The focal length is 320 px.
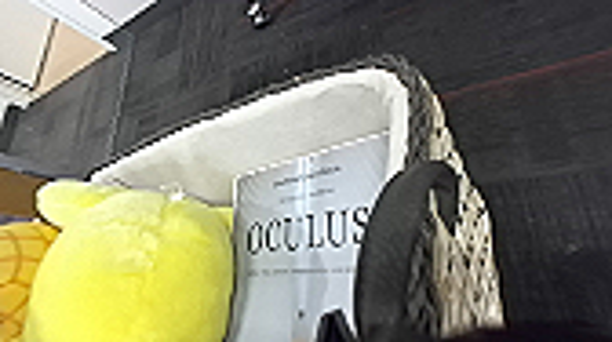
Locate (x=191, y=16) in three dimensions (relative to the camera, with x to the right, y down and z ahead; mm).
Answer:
(-559, -833, 1671)

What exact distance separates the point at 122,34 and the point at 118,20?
4.16 inches

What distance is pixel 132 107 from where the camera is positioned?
1729 mm

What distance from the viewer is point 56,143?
2.19m

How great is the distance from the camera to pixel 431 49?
2.897 feet

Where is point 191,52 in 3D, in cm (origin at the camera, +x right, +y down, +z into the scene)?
(-52.2, -59.8, 156.3)

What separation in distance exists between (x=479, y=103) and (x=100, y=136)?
75.56 inches

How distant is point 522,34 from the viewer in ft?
2.50

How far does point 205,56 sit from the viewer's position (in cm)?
148.5

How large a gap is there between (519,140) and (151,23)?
6.577 feet

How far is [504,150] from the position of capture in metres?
0.72

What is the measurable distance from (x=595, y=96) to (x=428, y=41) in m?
0.41

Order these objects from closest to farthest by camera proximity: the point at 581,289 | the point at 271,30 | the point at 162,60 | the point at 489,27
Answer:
the point at 581,289 → the point at 489,27 → the point at 271,30 → the point at 162,60

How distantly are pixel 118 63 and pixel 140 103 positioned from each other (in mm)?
539

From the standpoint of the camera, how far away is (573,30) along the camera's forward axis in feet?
2.32

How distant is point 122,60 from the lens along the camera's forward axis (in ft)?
6.53

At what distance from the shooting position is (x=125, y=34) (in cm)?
196.2

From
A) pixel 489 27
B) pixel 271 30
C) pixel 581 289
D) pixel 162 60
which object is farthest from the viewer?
pixel 162 60

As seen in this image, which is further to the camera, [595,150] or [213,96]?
[213,96]

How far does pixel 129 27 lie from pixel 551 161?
2.16 metres

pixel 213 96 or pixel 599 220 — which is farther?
pixel 213 96

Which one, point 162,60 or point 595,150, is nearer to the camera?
point 595,150

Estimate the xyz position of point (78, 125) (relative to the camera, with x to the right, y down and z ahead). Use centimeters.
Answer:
(-143.7, -31.9, 207.7)
